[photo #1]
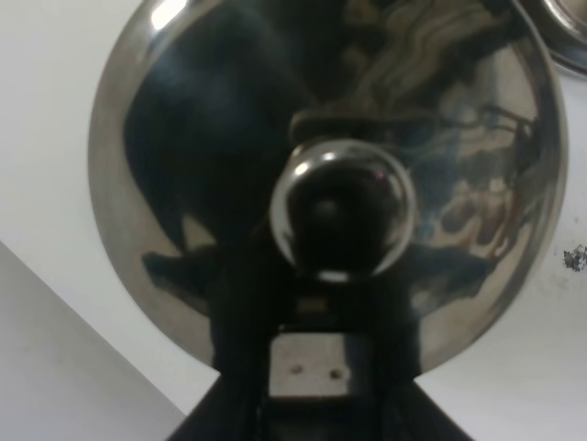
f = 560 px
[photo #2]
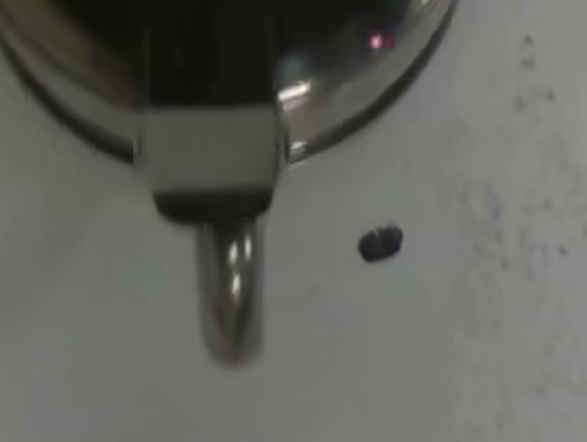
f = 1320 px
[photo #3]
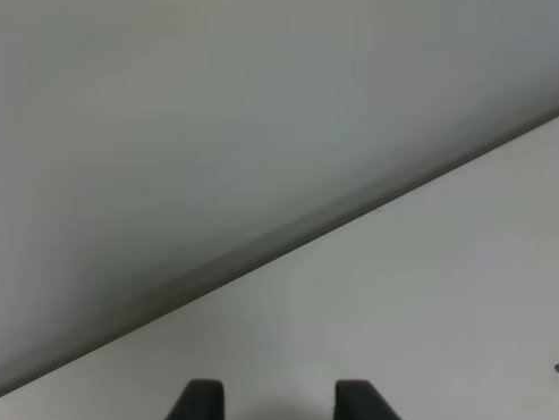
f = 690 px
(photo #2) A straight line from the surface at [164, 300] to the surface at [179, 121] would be 3 inches long.
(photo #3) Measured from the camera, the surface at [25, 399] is 22 inches away.
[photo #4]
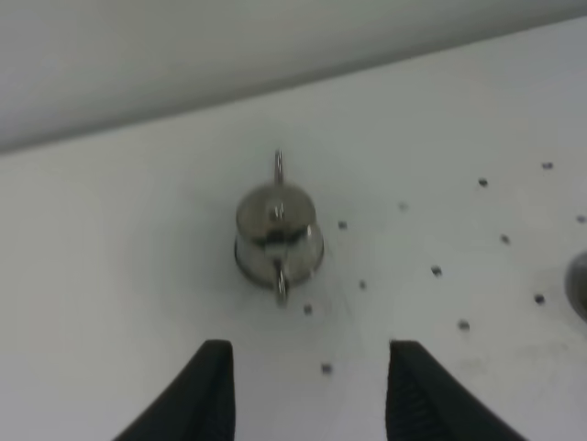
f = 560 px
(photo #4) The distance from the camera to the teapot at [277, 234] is 19 inches.
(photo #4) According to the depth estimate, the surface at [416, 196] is 25 inches from the camera.
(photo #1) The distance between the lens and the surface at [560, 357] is 9 inches.
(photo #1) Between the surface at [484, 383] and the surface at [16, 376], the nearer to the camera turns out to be the surface at [484, 383].
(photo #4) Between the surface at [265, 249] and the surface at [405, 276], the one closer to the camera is the surface at [265, 249].
